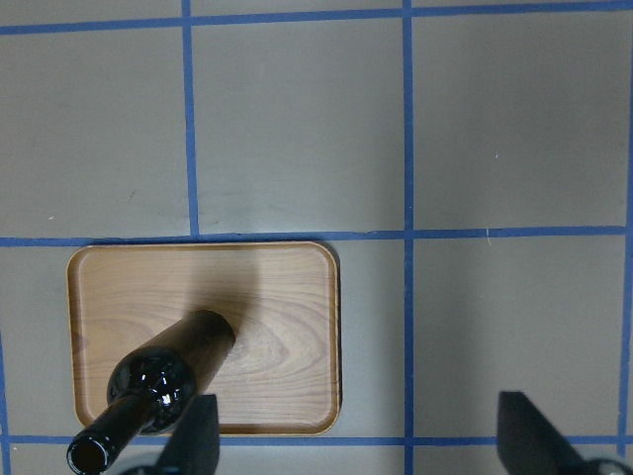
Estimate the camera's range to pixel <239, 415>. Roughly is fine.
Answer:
54 cm
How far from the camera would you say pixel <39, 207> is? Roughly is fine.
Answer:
53 cm
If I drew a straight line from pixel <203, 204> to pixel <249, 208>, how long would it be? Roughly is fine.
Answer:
5 cm
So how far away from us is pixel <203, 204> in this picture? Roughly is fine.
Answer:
52 cm
